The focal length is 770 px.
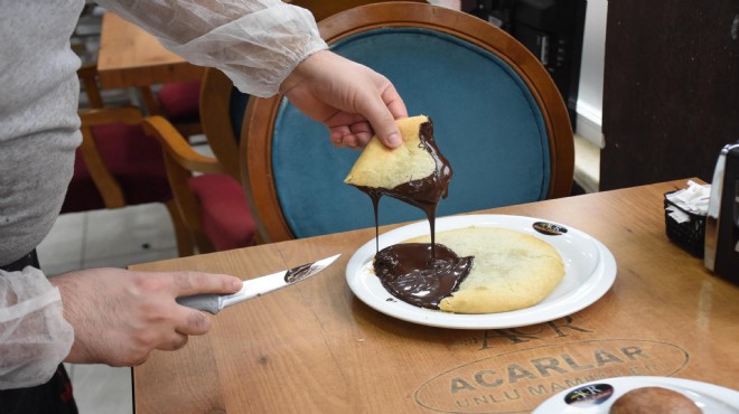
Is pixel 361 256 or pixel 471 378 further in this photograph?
pixel 361 256

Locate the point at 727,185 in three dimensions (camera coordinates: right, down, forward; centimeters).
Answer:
(48, -3, 103)

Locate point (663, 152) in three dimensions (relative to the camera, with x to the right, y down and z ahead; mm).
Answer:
(753, -139, 1979)

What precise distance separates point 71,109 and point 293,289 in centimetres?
40

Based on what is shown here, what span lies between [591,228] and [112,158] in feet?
6.59

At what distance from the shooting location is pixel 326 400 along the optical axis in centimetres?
89

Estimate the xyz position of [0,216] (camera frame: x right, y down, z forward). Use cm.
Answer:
(-46, 1, 97)

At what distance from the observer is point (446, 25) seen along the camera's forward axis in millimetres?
1642

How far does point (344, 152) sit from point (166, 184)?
1348 millimetres

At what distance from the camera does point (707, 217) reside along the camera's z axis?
1.09m

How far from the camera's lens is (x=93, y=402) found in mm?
2506

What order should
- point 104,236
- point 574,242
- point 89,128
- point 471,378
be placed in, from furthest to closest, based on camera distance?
point 104,236
point 89,128
point 574,242
point 471,378

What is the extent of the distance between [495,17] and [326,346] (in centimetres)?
202

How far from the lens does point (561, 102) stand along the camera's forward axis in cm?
165

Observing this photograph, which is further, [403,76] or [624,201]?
[403,76]

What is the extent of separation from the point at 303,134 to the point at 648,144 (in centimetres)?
98

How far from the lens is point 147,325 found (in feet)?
2.89

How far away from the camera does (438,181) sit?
3.61 ft

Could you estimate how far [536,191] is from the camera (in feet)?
5.61

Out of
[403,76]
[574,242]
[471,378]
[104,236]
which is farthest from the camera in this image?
[104,236]

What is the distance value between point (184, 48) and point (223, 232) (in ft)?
3.35

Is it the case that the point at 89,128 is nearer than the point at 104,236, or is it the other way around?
the point at 89,128

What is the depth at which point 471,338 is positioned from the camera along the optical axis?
99 cm
